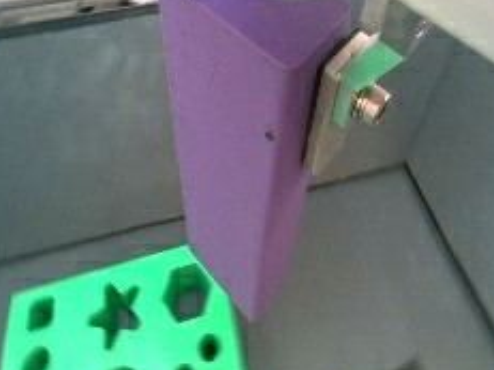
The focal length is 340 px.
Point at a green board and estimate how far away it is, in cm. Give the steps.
Location: (159, 324)
Opposite edges: (7, 338), (238, 338)
Apparent size = 238 − 7 = 231 px
Actual size ≈ 23.6 cm
Distance = focal length × actual size ÷ apparent size = 340 × 23.6 ÷ 231 = 34.7 cm
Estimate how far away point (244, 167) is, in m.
0.133
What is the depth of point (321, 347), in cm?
38.5
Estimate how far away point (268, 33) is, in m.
0.101
